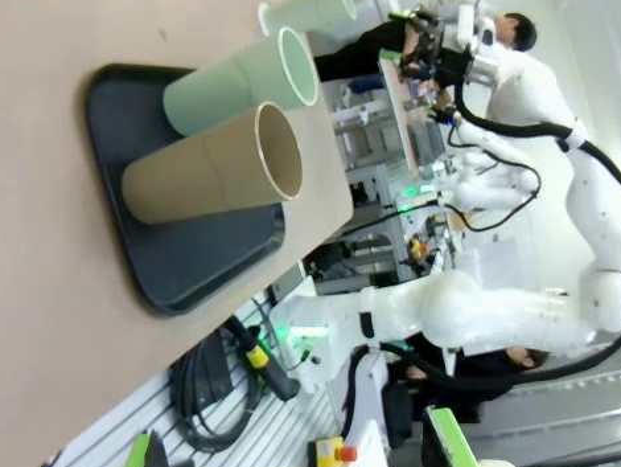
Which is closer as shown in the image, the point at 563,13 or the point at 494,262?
the point at 494,262

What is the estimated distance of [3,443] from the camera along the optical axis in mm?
264

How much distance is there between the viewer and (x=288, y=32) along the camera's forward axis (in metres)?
0.484

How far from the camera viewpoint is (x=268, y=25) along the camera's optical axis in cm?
84.6

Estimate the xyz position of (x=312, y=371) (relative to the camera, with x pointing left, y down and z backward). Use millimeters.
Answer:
(-6, 281, -962)

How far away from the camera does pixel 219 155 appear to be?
38.0cm

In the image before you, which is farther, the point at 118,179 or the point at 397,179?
the point at 397,179

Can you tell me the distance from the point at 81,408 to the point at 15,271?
0.122 m

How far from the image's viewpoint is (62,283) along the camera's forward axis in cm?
35.1

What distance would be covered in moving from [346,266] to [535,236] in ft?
9.577

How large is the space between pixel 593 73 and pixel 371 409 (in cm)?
445.3

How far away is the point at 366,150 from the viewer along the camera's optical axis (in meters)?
3.984

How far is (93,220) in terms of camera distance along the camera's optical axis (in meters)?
0.395

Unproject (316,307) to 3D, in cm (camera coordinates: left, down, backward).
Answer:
(-1.3, 15.3, -99.3)

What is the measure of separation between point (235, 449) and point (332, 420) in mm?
431

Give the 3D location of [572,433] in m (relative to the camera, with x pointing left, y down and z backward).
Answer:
(-2.232, 1.629, -3.377)

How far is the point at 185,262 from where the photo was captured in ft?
1.650

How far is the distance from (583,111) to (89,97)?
5.478 metres

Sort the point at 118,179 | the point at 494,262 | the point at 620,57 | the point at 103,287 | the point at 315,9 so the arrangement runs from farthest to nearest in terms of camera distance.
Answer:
the point at 620,57, the point at 494,262, the point at 315,9, the point at 118,179, the point at 103,287

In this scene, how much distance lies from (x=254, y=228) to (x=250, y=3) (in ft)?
1.431

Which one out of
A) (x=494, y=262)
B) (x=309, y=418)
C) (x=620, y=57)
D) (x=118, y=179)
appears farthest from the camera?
(x=620, y=57)

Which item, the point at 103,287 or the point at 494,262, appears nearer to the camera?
the point at 103,287

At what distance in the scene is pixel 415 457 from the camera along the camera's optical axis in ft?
12.431
